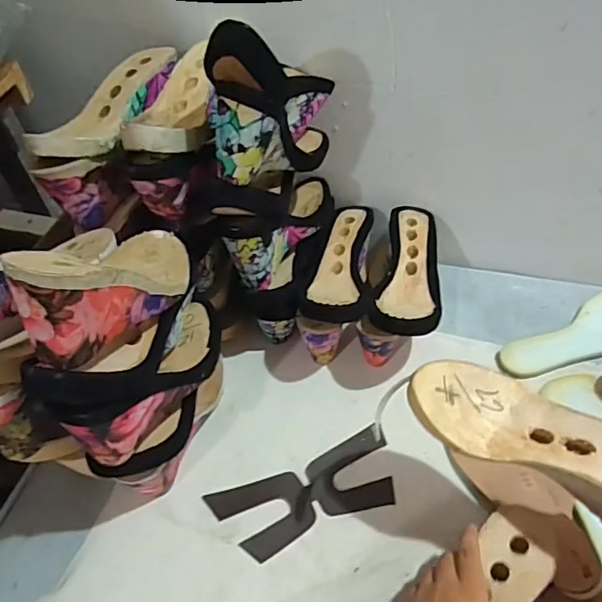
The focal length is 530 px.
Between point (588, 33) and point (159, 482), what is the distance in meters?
0.64

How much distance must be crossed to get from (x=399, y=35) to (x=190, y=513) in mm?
575

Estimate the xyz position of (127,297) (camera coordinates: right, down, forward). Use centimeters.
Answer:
(-13.6, -0.3, 41.2)

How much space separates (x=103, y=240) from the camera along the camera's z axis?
0.54 meters

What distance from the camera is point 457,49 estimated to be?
568mm

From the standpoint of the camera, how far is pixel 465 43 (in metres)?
0.56

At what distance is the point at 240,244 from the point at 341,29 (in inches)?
10.63

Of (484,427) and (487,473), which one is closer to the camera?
(484,427)

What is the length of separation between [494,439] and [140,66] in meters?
0.55

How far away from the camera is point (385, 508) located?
57.5cm

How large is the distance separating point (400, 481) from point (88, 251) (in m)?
0.42

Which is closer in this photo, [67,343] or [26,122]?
[67,343]

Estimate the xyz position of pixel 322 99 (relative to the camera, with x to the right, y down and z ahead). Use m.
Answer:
(0.024, -0.230, 0.601)

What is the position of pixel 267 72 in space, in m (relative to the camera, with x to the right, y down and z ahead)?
(-0.029, -0.194, 0.449)

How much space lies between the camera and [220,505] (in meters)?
0.59

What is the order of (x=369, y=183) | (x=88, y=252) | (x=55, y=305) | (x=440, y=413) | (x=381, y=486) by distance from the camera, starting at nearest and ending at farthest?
(x=55, y=305), (x=440, y=413), (x=88, y=252), (x=381, y=486), (x=369, y=183)

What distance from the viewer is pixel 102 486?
1.991 ft

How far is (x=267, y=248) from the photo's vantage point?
583mm

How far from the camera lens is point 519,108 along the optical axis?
57.9 cm

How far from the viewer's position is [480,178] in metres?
0.66

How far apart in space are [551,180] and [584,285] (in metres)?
0.20

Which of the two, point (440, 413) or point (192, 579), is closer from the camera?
point (440, 413)

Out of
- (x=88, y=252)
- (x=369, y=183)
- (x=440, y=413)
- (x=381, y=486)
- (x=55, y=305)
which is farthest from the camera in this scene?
(x=369, y=183)
